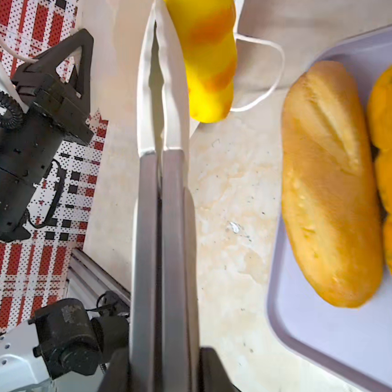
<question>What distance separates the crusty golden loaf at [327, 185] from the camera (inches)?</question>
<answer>Roughly 9.2 inches.</answer>
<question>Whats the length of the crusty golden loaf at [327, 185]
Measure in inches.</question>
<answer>Approximately 7.6 inches.</answer>
